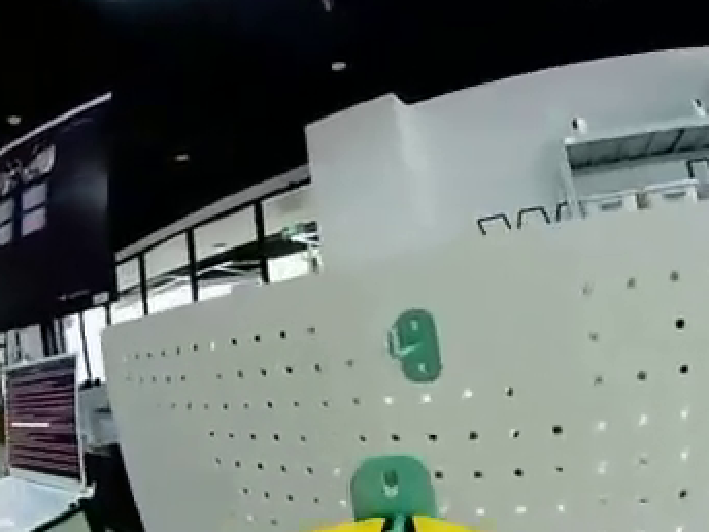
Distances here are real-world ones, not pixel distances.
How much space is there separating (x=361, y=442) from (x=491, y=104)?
2.817 metres

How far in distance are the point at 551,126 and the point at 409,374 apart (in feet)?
8.763

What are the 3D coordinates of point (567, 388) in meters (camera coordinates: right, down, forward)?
(0.118, 0.067, 0.215)

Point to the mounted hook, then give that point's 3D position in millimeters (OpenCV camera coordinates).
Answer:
(415, 345), at (37, 48, 260)

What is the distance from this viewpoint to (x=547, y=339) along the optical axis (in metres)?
0.222

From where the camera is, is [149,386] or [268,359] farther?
[149,386]

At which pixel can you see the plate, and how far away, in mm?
(654, 427), 188 mm

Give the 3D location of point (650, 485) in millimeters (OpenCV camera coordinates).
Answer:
(170, 123, 185)

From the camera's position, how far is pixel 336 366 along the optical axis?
0.287m

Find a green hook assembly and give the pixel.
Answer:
[392, 485]

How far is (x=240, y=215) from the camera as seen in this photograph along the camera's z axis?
168.58 inches

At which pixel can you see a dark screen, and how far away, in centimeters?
(19, 231), 60.0 centimeters

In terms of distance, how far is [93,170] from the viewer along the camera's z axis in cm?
59.7

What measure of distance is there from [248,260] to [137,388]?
12.774ft

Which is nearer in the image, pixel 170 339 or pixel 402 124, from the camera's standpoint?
pixel 170 339

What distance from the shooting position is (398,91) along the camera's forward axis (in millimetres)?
2939

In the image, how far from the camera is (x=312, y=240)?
151.65 inches

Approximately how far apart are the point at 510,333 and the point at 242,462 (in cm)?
24.4

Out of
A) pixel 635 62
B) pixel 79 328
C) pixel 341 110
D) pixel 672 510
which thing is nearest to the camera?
pixel 672 510

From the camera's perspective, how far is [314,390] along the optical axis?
0.969 feet

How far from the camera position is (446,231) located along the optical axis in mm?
2774
